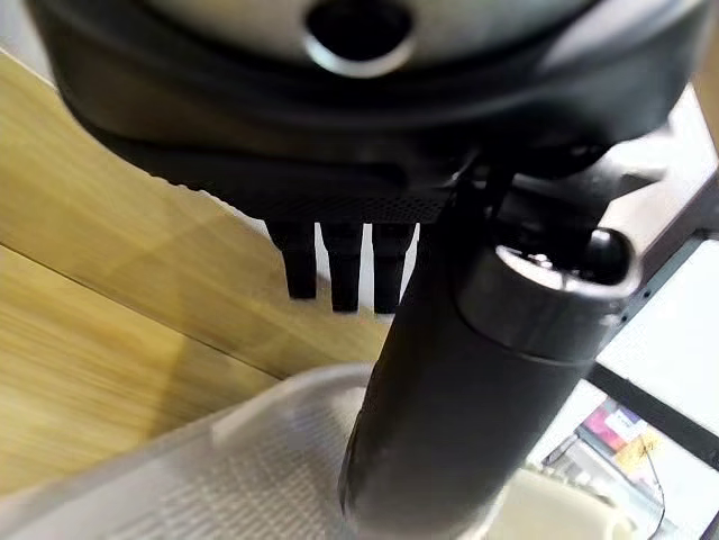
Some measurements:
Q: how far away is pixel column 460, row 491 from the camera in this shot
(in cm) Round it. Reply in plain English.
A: Its depth is about 7 centimetres.
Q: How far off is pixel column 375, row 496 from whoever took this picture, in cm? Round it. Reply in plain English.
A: Roughly 8 centimetres from the viewpoint.
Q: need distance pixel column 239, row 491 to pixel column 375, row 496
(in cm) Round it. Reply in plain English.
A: Roughly 6 centimetres in a straight line.
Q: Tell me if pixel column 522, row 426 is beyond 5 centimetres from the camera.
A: yes
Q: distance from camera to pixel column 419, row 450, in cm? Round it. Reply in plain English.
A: I'd estimate 7 centimetres.
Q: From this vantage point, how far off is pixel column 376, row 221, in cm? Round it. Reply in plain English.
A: Pixel column 376, row 221 sits about 8 centimetres away.
